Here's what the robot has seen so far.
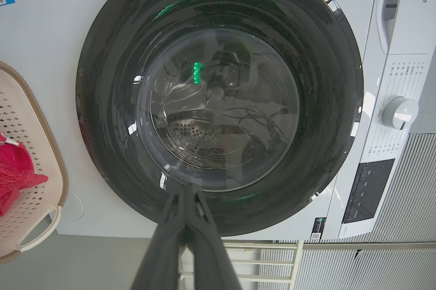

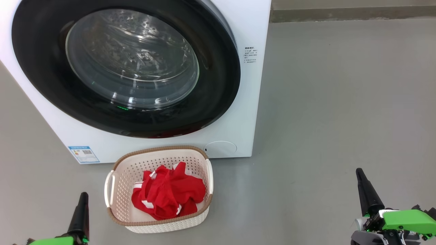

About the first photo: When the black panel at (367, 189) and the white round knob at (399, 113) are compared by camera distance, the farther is the black panel.
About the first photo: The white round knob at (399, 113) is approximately 4 cm in width.
